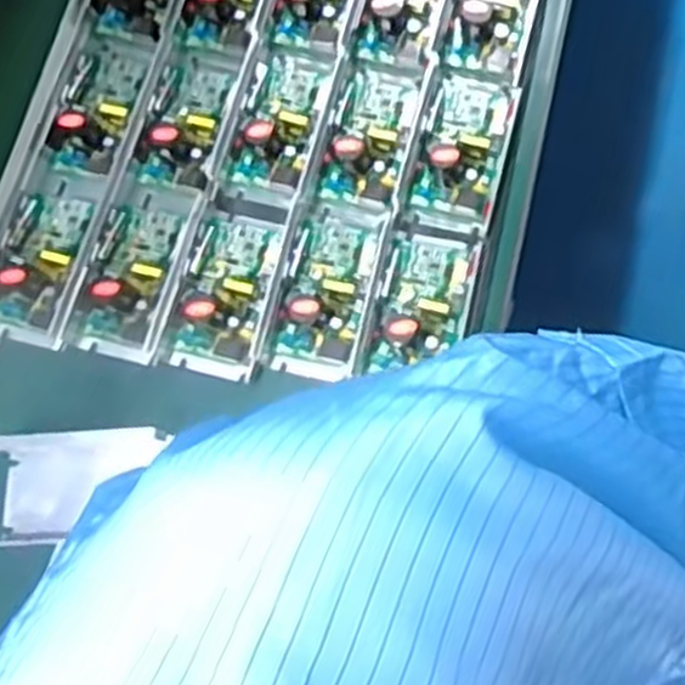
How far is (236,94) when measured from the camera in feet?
2.494

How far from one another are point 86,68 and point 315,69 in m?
0.194

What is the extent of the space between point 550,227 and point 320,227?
0.867m

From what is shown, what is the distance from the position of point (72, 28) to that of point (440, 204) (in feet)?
1.182

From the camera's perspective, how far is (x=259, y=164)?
768mm

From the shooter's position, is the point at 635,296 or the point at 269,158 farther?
the point at 635,296

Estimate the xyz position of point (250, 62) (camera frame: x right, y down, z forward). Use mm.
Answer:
(-75, -231, 763)

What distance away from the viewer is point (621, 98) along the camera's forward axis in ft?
4.913

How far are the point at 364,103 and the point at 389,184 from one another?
7.5cm

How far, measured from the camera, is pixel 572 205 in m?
1.527

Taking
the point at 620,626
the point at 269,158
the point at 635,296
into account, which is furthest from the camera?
the point at 635,296

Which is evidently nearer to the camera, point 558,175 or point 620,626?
point 620,626

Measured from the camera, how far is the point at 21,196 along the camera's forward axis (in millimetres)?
788

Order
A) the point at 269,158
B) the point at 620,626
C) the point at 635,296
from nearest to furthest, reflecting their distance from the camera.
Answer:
the point at 620,626, the point at 269,158, the point at 635,296

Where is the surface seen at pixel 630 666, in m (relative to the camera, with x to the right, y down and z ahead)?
(0.070, 0.077, 0.229)

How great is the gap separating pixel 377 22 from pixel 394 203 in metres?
0.164

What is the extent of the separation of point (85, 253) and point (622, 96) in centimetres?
105.6

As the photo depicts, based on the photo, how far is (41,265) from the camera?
774 millimetres

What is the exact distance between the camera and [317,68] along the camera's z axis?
0.792 m

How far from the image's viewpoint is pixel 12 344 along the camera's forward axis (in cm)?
78.7

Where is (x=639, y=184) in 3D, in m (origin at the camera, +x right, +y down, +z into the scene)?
(0.487, -0.259, 1.471)

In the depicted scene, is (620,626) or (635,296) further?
(635,296)

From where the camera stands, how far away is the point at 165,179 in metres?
0.792
